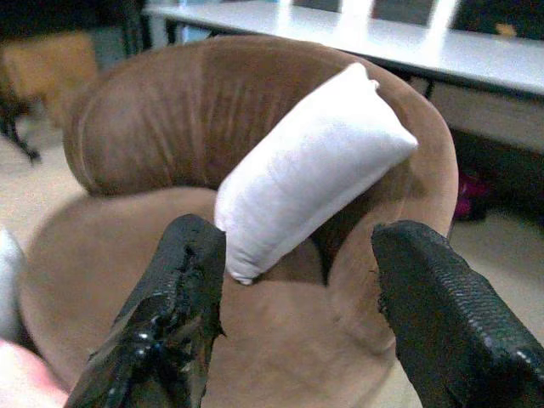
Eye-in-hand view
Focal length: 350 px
Give me the range from the camera to the grey pillow @ (x=310, y=174).
=> 545 mm.
If you measured from the camera, would the spot at (x=269, y=42) or the spot at (x=356, y=89) be closer?
=> The spot at (x=356, y=89).
How far apart are the spot at (x=63, y=223) and the grey pillow @ (x=310, y=174) in real space, point to point?
=> 568 mm.
How far back is the spot at (x=316, y=218) relative to the spot at (x=395, y=125), as seen by the camera?
=> 78 mm.
Checking: how far is the spot at (x=297, y=336) from my camera right now?
=> 570 mm.
Give the depth of the spot at (x=63, y=223) relative to the camera.
=> 756 mm.
Any idea how far the spot at (x=356, y=89) is from the spot at (x=297, y=336)?
=> 415 mm.
